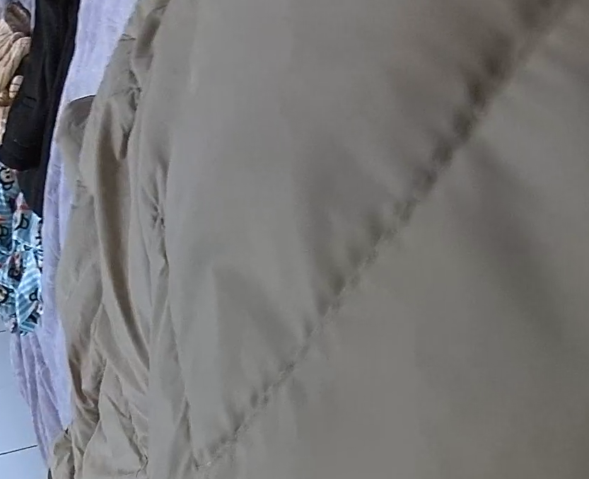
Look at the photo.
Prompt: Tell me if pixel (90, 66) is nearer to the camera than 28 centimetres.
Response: no

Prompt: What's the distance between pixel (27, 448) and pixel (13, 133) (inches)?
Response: approximately 69 inches

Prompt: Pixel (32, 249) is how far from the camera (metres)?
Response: approximately 0.75 metres

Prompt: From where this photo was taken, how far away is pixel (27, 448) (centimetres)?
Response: approximately 163 centimetres

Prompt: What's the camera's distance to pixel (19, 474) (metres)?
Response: approximately 1.53 metres

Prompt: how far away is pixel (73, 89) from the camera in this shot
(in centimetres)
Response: approximately 51 centimetres

